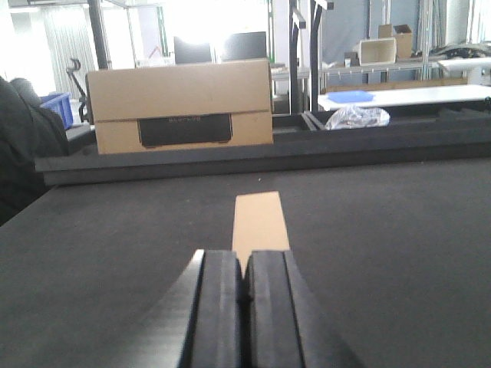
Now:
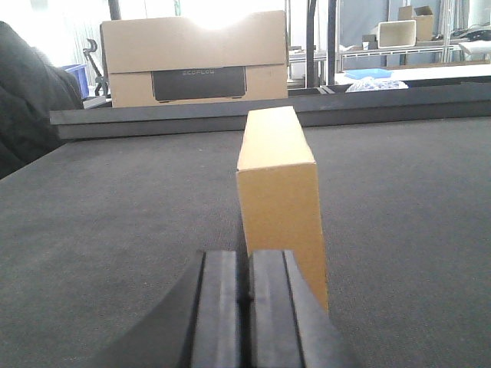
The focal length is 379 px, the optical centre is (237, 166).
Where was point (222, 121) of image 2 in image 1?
[209, 166]
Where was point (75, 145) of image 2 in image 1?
[61, 192]
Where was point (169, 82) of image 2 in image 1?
[156, 128]
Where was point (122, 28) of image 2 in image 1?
[108, 78]
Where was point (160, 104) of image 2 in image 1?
[147, 150]
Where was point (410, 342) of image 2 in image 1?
out of view
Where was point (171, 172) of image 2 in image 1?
[160, 231]
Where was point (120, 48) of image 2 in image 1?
[106, 97]
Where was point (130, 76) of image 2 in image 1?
[116, 123]
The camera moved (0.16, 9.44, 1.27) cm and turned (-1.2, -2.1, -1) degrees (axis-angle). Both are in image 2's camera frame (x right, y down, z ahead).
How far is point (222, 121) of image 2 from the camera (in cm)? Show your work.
In image 1: (209, 166)
Lens distortion: small
With the camera's turn undone = (209, 166) rotated by (1.2, 2.1, 1) degrees = (223, 158)
Parallax in y = 158 - 121 = 37 px
Pixels from centre = 158 - 166 = -8 px
Depth = (focal length · move down - pixels from centre · move ahead) / parallax = (379 · 9.44 - (-8) · 1.27) / 37 = (3577.76 - (-10.16)) / 37 = 3587.92 / 37 = 97.0 cm
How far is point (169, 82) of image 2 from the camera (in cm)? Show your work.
In image 1: (156, 128)
Lens distortion: small
With the camera's turn undone = (156, 128) rotated by (1.2, 2.1, 1) degrees = (171, 119)
Parallax in y = 119 - 82 = 37 px
Pixels from centre = 119 - 166 = -47 px
Depth = (focal length · move down - pixels from centre · move ahead) / parallax = (379 · 9.44 - (-47) · 1.27) / 37 = (3577.76 - (-59.69)) / 37 = 3637.45 / 37 = 98.3 cm
